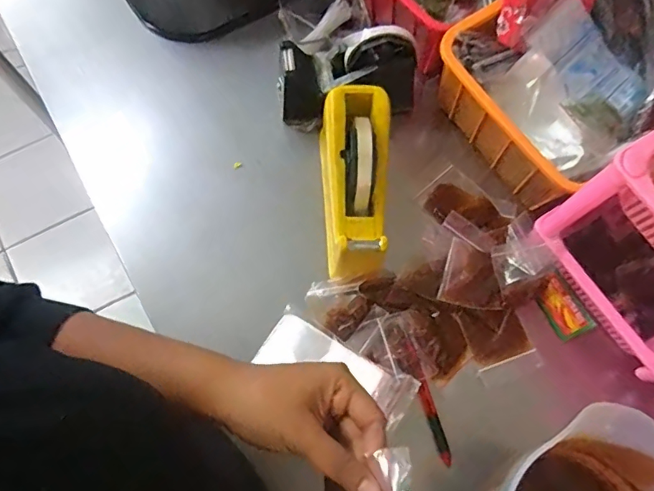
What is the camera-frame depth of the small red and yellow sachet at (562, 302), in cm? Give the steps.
Edges: (548, 276), (587, 331)
Actual span across the view ≈ 7.3 cm
Apparent span = √((587 - 548)² + (331 - 276)²) = 67 px
Focal length ≈ 480 px
Distance = focal length × actual span / apparent span = 480 × 7.3 / 67 = 52.3 cm
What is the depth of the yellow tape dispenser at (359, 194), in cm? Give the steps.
Edges: (356, 84), (352, 278)
Actual span across the view ≈ 20.3 cm
Apparent span = √((356 - 352)² + (278 - 84)²) = 194 px
Distance = focal length × actual span / apparent span = 480 × 20.3 / 194 = 50.2 cm
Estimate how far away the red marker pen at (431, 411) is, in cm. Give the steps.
Edges: (406, 338), (449, 466)
Actual span across the view ≈ 13.5 cm
Apparent span = √((449 - 406)² + (466 - 338)²) = 135 px
Distance = focal length × actual span / apparent span = 480 × 13.5 / 135 = 48.0 cm
